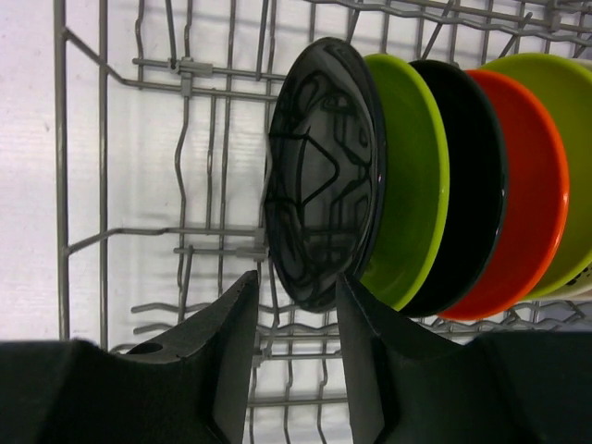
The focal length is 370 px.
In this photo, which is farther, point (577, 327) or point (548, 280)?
point (577, 327)

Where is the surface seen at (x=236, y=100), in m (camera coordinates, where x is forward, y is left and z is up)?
(0.263, 0.047, 0.090)

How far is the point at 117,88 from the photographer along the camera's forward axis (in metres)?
0.249

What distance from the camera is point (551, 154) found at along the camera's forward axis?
0.536ft

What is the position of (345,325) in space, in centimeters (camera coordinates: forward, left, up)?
(11.5, -1.4, -3.2)

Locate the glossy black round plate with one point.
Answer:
(323, 166)

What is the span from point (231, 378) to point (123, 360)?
51 mm

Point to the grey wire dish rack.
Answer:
(101, 139)

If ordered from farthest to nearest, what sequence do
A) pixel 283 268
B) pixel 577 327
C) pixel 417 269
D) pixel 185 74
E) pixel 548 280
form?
1. pixel 577 327
2. pixel 185 74
3. pixel 283 268
4. pixel 548 280
5. pixel 417 269

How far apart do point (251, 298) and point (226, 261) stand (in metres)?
0.159

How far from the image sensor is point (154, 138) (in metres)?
0.257

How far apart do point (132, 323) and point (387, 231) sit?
204 millimetres

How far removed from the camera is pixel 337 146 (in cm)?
17.2

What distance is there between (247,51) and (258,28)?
19 millimetres

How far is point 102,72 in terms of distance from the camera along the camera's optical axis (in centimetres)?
24.4

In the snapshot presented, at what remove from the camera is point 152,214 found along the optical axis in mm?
264

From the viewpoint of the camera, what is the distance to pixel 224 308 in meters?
0.102

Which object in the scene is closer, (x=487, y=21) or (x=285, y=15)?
(x=285, y=15)

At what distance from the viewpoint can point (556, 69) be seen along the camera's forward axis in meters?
0.188
